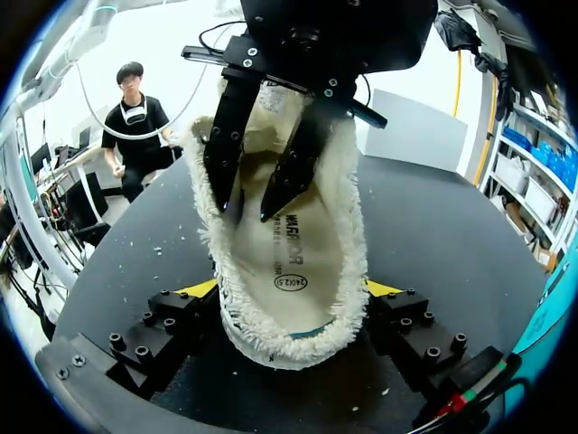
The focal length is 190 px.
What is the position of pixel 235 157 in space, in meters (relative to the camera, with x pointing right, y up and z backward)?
(-0.034, 0.035, -0.110)

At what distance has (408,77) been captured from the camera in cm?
92.2

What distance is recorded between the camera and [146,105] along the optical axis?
846 mm

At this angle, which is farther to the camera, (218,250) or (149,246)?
(149,246)

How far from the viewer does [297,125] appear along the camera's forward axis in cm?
10.5

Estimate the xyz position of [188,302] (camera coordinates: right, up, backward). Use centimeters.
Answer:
(-4.4, -3.8, -6.8)

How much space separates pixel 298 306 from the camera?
0.294 ft

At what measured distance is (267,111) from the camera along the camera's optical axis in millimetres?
150

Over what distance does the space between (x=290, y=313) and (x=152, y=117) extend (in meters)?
1.443

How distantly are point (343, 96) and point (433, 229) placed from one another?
17.6cm

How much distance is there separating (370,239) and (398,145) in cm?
29.0

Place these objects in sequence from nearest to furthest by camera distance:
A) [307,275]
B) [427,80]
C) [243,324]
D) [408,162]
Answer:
1. [243,324]
2. [307,275]
3. [408,162]
4. [427,80]

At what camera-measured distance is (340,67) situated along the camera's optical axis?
0.082 m

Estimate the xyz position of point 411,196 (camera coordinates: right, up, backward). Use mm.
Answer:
(171, 26, -231)

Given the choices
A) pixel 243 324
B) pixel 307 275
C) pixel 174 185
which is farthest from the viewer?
pixel 174 185

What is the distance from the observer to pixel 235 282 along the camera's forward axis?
0.077 meters

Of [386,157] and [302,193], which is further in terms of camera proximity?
[386,157]

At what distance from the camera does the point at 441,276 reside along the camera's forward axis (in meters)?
0.122

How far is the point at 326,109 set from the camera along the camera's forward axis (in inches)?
3.85

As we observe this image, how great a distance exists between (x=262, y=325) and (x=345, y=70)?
136mm

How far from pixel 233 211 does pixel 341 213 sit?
7.5 cm

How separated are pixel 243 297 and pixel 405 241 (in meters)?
0.155

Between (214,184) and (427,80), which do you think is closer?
(214,184)
